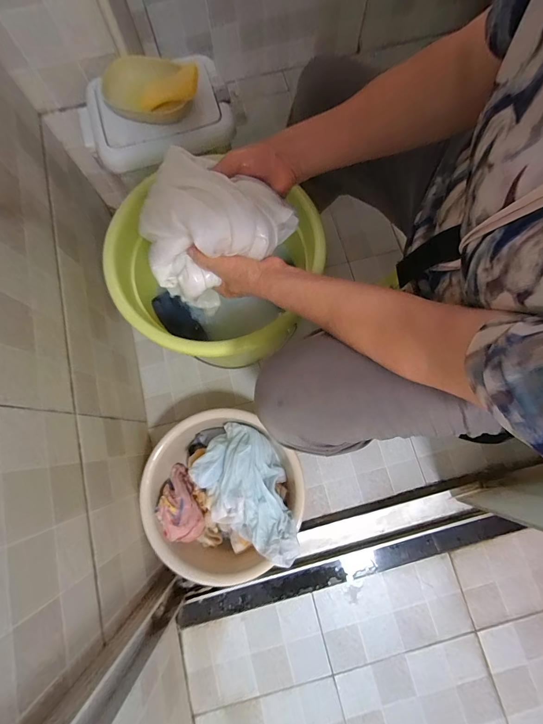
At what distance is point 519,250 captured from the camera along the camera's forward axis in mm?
222

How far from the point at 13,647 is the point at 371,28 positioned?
1495 millimetres

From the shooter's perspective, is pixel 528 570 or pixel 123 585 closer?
pixel 123 585

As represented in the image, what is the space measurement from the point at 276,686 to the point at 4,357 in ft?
2.525

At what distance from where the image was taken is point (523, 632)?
66.5 centimetres

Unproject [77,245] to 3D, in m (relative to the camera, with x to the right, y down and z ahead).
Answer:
(-0.385, -0.231, 0.654)

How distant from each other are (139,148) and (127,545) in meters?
0.678

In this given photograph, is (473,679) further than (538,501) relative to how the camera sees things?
Yes

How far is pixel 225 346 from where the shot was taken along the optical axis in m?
0.500

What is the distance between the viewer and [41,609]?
0.358m

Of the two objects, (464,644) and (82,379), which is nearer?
(82,379)

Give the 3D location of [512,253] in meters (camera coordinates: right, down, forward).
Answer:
(0.166, -0.074, 0.226)

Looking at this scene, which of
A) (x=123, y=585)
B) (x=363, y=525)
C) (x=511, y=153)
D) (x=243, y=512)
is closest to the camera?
(x=511, y=153)

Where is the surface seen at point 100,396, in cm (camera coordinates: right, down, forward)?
(-30.7, 6.3, 59.0)

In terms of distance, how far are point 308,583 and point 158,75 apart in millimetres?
986

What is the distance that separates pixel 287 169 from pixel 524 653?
98.5 cm

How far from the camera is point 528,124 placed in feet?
0.737

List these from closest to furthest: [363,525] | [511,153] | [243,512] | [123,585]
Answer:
[511,153]
[123,585]
[243,512]
[363,525]

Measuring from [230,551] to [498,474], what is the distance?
59.7 centimetres

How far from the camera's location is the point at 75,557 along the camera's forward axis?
429mm

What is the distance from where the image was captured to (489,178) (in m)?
0.251

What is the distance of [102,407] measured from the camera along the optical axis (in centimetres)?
58.5

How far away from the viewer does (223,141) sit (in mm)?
583
